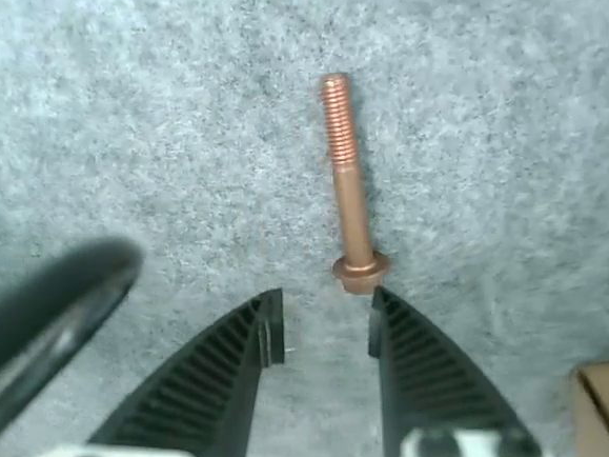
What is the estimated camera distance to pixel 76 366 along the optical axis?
22.2 cm

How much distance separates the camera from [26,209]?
0.608 feet

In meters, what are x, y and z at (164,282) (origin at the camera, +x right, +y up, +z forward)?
(-0.057, -0.022, 0.195)

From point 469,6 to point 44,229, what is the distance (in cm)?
17.1

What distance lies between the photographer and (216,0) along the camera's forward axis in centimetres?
14.4

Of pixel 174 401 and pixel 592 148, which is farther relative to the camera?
pixel 592 148

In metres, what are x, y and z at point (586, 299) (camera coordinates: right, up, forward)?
(0.106, -0.027, 0.177)

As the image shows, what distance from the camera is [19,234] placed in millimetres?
191

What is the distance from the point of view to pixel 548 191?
6.28 inches

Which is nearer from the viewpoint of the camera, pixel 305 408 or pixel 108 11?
pixel 108 11

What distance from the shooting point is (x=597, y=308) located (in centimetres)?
17.8

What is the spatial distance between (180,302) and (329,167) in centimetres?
8.6

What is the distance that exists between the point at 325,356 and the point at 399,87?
4.49 inches

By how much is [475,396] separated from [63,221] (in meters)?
0.162

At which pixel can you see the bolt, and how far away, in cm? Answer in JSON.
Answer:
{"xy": [347, 182], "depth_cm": 16.0}

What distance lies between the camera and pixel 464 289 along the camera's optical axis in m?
0.180

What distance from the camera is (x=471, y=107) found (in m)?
0.150

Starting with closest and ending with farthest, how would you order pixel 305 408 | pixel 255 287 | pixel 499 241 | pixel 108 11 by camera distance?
pixel 108 11 → pixel 499 241 → pixel 255 287 → pixel 305 408
